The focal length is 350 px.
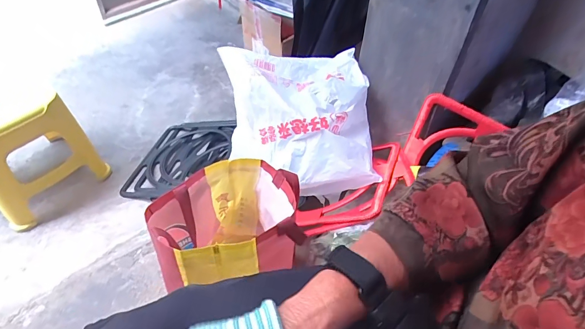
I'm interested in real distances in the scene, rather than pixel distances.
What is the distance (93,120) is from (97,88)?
0.127 metres

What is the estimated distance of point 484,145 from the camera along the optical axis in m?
0.321

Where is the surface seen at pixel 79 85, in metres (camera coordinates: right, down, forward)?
(-0.751, -0.279, 1.239)

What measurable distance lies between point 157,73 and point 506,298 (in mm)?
1436

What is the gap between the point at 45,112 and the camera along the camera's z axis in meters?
0.841

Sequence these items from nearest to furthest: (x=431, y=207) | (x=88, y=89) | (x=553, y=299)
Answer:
(x=553, y=299) < (x=431, y=207) < (x=88, y=89)

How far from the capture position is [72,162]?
0.969m

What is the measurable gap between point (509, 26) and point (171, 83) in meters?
1.118

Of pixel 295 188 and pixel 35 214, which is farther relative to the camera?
pixel 35 214

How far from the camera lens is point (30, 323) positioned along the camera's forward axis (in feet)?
2.350

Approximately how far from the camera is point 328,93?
79.6cm

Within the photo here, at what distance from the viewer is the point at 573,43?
73.9cm

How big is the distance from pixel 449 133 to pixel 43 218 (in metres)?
1.055

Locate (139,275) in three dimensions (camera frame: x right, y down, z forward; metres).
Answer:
(-0.351, 0.254, 0.805)

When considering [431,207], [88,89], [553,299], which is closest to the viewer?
[553,299]

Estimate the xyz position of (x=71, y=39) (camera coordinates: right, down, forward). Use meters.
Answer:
(-1.038, -0.589, 1.652)

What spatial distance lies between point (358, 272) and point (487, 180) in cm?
13.6

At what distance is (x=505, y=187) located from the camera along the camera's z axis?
11.23 inches

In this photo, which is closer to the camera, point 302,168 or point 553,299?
point 553,299

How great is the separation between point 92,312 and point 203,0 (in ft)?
5.385

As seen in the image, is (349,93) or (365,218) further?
(349,93)

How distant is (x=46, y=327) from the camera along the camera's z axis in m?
0.710

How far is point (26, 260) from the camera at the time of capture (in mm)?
844
